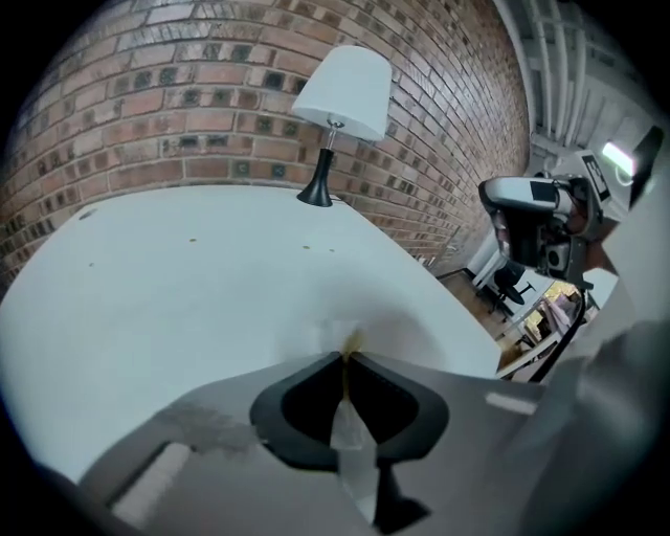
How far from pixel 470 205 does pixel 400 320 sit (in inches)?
58.75

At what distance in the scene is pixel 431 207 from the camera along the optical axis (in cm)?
83.0

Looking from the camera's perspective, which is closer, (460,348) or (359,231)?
(460,348)

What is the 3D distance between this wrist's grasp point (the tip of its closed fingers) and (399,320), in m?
0.077

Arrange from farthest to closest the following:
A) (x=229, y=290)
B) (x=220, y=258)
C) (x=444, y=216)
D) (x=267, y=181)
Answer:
(x=444, y=216)
(x=267, y=181)
(x=220, y=258)
(x=229, y=290)

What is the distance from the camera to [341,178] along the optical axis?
0.495m

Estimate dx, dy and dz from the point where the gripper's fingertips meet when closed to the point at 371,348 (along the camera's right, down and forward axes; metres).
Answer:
(0.020, 0.013, 0.021)

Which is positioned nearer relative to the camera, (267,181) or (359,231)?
(359,231)

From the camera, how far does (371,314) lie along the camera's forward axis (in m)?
0.159

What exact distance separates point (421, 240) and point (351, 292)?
1.035 metres

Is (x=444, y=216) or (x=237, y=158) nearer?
(x=237, y=158)

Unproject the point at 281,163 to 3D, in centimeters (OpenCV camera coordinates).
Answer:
(-16.5, -30.9, 38.1)

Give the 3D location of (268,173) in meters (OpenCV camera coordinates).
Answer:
(-0.201, -0.283, 0.383)

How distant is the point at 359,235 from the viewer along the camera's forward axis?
305 millimetres

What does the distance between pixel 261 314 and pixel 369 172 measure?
595 millimetres

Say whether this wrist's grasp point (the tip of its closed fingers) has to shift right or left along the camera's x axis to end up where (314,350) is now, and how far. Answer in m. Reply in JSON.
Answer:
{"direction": "left", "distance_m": 0.027}

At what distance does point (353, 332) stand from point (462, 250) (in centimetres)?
216.8

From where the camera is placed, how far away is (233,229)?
0.200 meters

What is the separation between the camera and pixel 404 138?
472 millimetres

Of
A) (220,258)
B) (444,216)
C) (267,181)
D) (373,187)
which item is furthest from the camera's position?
(444,216)

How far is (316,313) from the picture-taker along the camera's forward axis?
141 mm

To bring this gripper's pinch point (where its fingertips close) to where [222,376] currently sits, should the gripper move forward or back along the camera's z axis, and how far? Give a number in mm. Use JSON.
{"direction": "back", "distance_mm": 31}

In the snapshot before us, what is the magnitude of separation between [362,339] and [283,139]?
0.495 m

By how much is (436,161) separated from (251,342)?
0.941m

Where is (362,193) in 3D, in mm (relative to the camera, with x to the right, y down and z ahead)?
(89, -311, 572)

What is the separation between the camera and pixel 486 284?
205.1cm

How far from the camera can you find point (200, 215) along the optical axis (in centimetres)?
20.5
